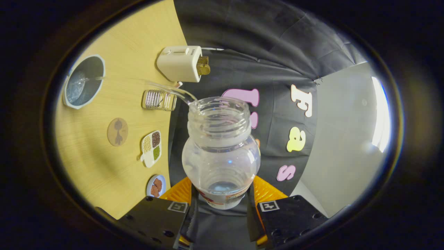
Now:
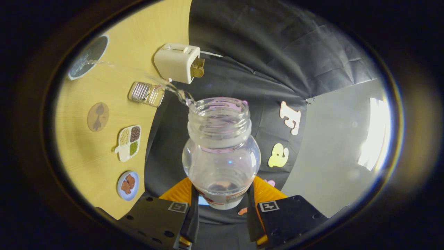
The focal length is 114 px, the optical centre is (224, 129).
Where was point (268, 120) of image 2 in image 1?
[281, 105]
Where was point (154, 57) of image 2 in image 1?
[156, 63]
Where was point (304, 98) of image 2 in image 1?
[312, 79]
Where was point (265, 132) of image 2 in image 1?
[279, 118]
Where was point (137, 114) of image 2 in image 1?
[154, 120]
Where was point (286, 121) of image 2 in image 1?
[299, 104]
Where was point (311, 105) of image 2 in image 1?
[320, 85]
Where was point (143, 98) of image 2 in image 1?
[158, 105]
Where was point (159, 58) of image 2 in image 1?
[162, 63]
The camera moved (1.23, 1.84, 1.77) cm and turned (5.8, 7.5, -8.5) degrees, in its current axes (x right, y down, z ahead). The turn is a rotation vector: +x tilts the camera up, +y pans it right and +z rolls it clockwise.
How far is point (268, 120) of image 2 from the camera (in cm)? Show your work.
In image 1: (281, 105)
Lens distortion: too large to triangulate
Depth ~ 90.0 cm
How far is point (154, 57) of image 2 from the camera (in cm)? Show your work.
In image 1: (156, 63)
Lens distortion: too large to triangulate
Depth ~ 27.3 cm
